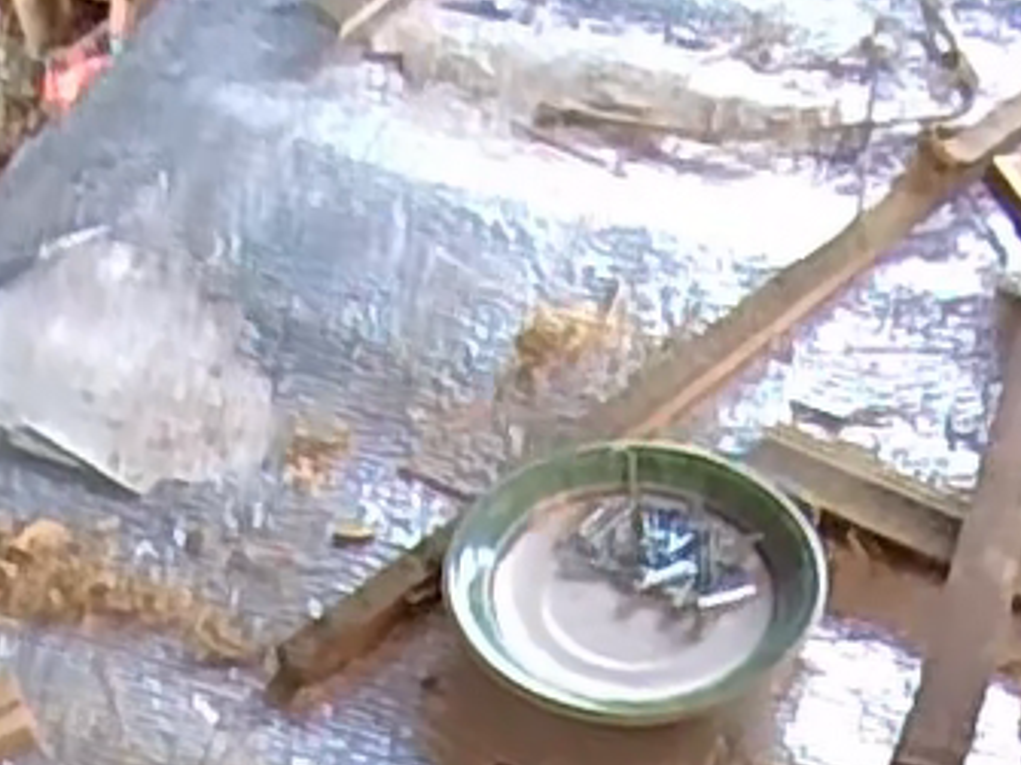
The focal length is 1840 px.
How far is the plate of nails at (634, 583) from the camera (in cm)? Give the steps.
Opposite edges: (442, 583), (827, 583)
Real size ≈ 14.0 cm
Apparent size = 827 - 442 = 385 px
Depth = focal length · real size / apparent size = 1840 · 14.0 / 385 = 66.9 cm
